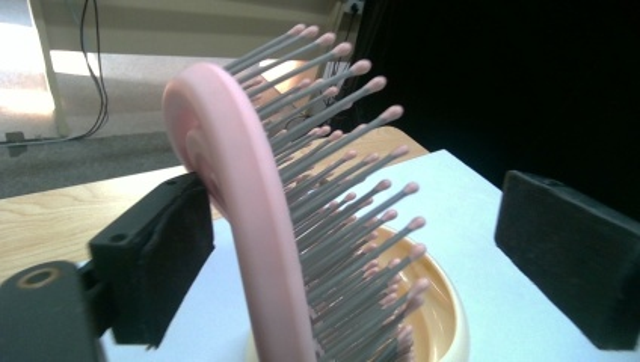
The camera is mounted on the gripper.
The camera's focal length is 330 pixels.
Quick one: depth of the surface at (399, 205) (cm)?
That's 37.6 centimetres.

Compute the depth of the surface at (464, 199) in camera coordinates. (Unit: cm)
I'd estimate 42.2 centimetres.

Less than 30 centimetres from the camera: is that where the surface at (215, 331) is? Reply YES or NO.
YES.

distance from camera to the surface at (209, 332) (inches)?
Around 8.5 inches.

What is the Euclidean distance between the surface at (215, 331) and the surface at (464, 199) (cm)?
Approximately 33.6 centimetres.

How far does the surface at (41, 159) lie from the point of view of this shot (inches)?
The surface at (41, 159) sits about 45.3 inches away.

